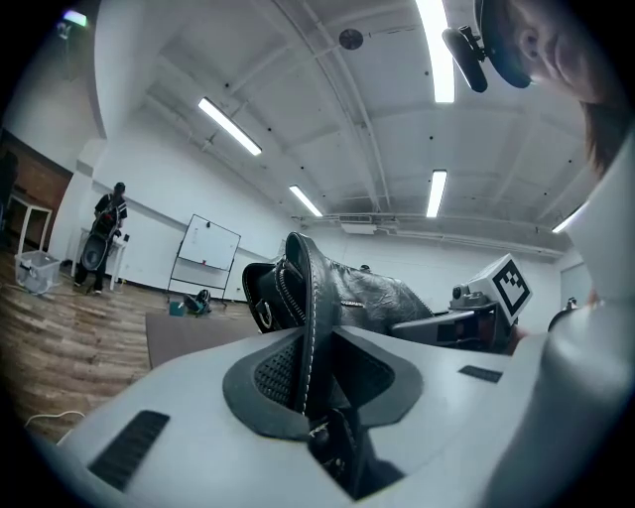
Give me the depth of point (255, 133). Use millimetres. Depth: 2289 millimetres.
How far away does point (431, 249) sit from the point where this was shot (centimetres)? About 350.1 centimetres.
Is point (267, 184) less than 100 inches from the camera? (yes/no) no
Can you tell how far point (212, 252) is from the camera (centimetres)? Maybe 288.3 centimetres.
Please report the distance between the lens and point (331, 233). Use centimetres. Around 507.2 centimetres.
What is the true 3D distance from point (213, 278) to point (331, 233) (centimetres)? It's about 374.0 centimetres.
